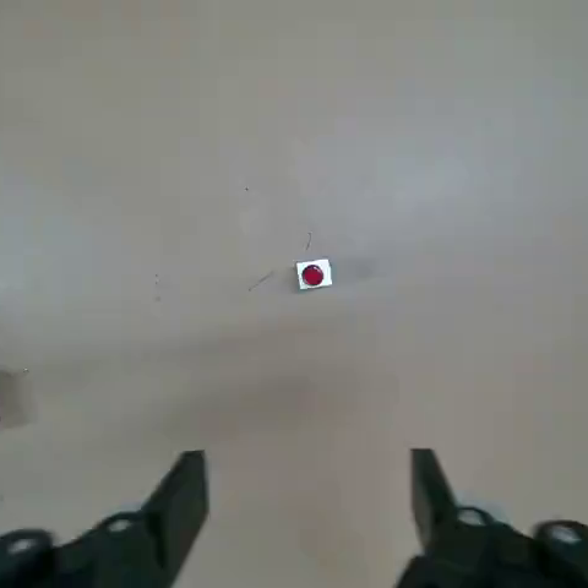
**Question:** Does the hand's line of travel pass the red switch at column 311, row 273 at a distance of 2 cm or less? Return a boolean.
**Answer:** false

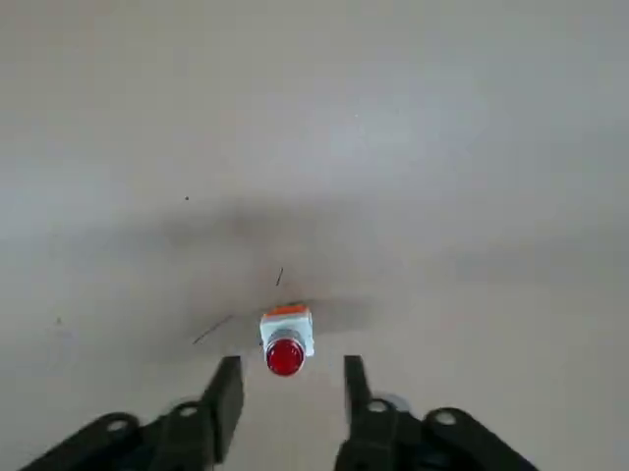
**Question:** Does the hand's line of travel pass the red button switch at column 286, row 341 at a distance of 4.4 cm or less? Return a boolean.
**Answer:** true

